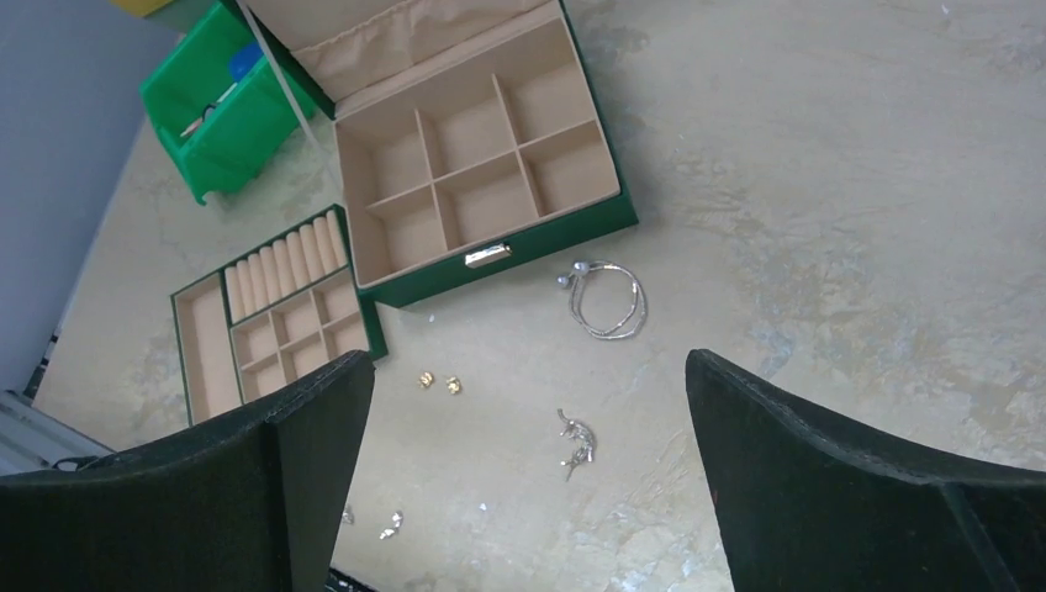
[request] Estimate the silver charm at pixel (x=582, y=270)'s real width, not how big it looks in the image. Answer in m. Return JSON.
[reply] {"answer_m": 0.060}
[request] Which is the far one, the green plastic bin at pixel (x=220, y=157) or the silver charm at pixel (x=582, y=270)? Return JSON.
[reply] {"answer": "green plastic bin"}
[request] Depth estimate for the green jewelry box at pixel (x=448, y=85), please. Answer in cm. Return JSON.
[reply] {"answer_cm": 46.8}
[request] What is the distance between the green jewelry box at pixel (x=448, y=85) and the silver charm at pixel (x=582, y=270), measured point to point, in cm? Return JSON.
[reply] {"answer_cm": 20.3}
